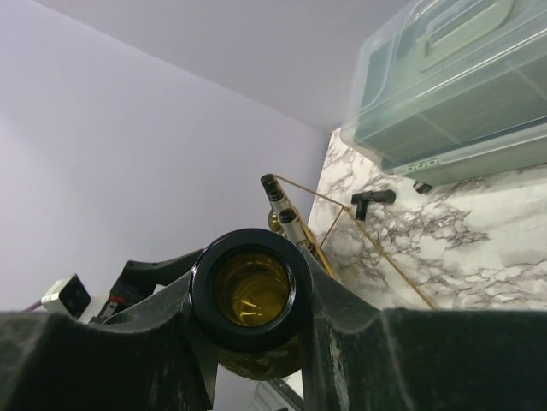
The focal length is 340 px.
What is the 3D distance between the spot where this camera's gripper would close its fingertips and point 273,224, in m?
0.583

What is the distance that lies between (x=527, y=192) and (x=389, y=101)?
0.224 meters

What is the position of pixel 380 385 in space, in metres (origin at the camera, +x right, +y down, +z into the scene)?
(0.010, 0.017, 0.031)

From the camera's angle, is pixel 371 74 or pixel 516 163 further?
pixel 371 74

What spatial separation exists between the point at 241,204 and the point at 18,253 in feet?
1.729

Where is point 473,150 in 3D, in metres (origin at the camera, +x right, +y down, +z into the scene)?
(0.243, -0.071, 0.409)

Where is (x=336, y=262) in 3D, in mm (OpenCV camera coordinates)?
(141, 127, 786)

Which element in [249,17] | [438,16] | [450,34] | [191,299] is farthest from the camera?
[249,17]

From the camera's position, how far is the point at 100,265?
30.98 inches

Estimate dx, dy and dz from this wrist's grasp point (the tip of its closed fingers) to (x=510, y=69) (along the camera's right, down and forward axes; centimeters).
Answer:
(22.0, -14.5, 15.3)

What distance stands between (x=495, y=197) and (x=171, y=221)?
2.302 feet

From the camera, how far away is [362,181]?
0.797 meters

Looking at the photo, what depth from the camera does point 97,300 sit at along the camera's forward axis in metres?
0.416

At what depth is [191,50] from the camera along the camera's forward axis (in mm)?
830

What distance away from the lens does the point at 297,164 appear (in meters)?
1.025

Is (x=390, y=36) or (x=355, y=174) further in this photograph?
(x=355, y=174)

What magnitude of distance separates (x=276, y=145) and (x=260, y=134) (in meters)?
0.059

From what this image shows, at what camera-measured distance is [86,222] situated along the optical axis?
30.87 inches

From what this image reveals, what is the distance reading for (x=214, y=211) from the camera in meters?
0.908

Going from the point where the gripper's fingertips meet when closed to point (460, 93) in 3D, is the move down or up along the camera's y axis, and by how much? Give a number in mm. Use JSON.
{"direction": "up", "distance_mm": 139}

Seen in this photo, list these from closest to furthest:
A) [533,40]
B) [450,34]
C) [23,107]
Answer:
[533,40]
[450,34]
[23,107]

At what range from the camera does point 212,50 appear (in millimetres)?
814

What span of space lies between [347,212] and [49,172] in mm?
703

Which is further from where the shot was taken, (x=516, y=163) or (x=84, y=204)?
(x=84, y=204)

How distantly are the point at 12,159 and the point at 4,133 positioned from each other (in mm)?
61

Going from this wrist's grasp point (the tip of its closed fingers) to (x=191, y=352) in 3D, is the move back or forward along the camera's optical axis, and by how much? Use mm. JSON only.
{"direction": "back", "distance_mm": 79}

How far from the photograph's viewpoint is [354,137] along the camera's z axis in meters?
0.502
